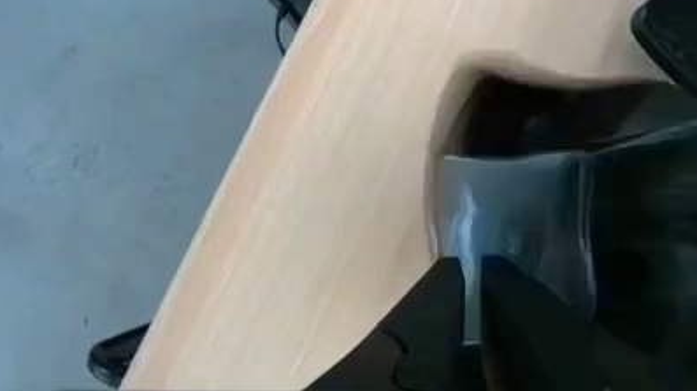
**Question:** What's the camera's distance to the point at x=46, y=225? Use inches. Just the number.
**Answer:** 44.1

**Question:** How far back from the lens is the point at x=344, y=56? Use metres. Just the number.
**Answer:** 0.207

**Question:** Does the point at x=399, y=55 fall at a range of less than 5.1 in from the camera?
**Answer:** nope

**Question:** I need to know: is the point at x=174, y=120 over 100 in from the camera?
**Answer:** nope

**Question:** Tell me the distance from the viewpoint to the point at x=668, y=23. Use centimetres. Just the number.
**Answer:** 15.6

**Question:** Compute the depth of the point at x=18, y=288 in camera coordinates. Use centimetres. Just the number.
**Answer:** 112.6

